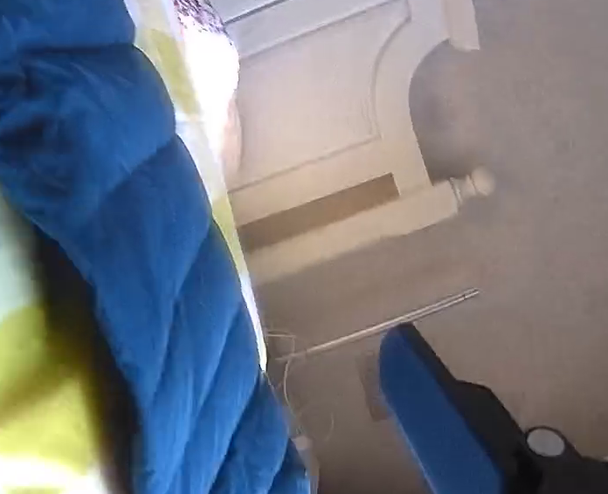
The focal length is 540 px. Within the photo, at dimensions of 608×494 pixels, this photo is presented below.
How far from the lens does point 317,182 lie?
1082mm

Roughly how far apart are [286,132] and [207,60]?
1.074 ft

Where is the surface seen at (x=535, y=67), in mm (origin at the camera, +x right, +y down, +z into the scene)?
(520, -359, 1050)

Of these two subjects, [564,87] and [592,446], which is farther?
[592,446]

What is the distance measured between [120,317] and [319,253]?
0.95 metres

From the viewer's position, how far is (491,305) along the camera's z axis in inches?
45.81

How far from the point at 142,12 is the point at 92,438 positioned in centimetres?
25.9

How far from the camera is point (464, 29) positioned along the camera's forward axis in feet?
3.29

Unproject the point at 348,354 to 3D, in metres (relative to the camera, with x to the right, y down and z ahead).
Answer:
(0.107, 0.241, 1.203)

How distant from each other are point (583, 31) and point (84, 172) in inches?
47.48

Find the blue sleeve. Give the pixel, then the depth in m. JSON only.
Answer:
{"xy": [83, 167], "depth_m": 0.150}

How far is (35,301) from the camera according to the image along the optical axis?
14.5cm

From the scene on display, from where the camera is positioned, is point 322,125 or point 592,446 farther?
point 592,446

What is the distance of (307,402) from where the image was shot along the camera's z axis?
123.4 centimetres

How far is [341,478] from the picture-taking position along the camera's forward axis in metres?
1.28

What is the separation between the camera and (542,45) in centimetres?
103.8

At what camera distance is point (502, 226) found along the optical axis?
1.12m

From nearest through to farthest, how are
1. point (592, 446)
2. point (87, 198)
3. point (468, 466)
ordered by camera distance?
point (468, 466)
point (87, 198)
point (592, 446)
